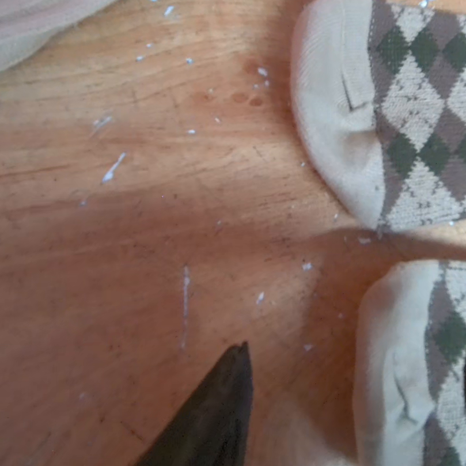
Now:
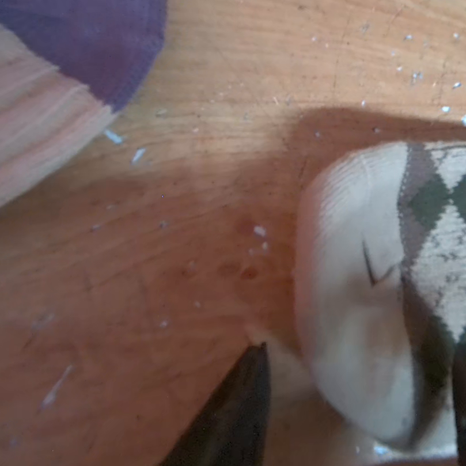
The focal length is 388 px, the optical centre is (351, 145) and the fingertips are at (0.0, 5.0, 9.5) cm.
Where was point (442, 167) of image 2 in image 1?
[400, 20]
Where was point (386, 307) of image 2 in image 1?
[362, 125]
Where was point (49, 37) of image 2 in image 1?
out of view
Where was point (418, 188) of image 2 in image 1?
[383, 35]
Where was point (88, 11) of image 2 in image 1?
out of view
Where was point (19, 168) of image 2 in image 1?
out of view
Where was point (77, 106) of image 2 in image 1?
out of view
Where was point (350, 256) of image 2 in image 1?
[332, 82]
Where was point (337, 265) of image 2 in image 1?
[322, 86]
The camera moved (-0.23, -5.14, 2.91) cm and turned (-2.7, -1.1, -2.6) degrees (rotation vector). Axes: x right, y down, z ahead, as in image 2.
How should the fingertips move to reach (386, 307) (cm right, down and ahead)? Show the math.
Same point in image 1: (362, 125)
Lens distortion: small
Corrected for the turn = (362, 125) rotated by (2.7, 1.1, 2.6) degrees = (371, 107)
Parallax in y = 107 − 307 = -200 px
Pixels from centre = 107 − 145 = -38 px
Depth = (focal length × move down − pixels from centre × move ahead) / parallax = (388 × (-5.14) − (-38) × 2.91) / (-200) = (-1994.32 − (-110.58)) / (-200) = -1883.74 / (-200) = 9.4 cm
Right of the camera ≈ 0.9 cm
Down from the camera ≈ 3.7 cm
From the fingertips = (right, down, depth) − fingertips = (0.9, 3.7, 9.4) − (0.0, 5.0, 9.5) = (0.9, -1.3, -0.1) cm
Between the fingers? maybe
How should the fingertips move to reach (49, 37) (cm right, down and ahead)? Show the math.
Same point in image 1: out of view, so can't triangulate
Depth ≈ 8.7 cm
Right of the camera = (x − centre x) × depth / focal length = (49 − 351) × 8.7 / 388 = -6.8 cm
Down from the camera = (y − centre y) × depth / focal length = (37 − 145) × 8.7 / 388 = -2.4 cm
From the fingertips = (right, down, depth) − fingertips = (-6.8, -2.4, 8.7) − (0.0, 5.0, 9.5) = (-6.8, -7.4, -0.8) cm
Between the fingers? no
